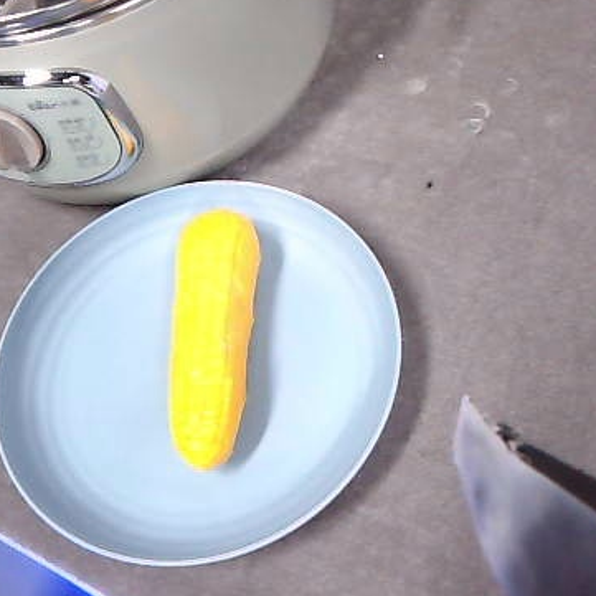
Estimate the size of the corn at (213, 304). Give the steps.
Physical size ≈ 13.0 cm
Opposite edges: (196, 466), (223, 210)
Size in pixels = sqrt((223 - 196)^2 + (466 - 210)^2) = 257 px
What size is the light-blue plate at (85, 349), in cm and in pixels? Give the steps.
Physical size ≈ 20.2 cm
Opposite edges: (48, 521), (344, 224)
Size in pixels = sqrt((344 - 48)^2 + (521 - 224)^2) = 419 px
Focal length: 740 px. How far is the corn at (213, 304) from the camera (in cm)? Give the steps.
Depth = focal length * physical size / size in pixels = 740 * 13.0 / 257 = 37.4 cm
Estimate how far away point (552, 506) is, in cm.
10.4
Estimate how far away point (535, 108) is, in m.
0.411
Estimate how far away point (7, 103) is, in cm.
35.5
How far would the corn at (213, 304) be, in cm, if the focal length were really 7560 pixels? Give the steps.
Depth = focal length * physical size / size in pixels = 7560 * 13.0 / 257 = 382.4 cm
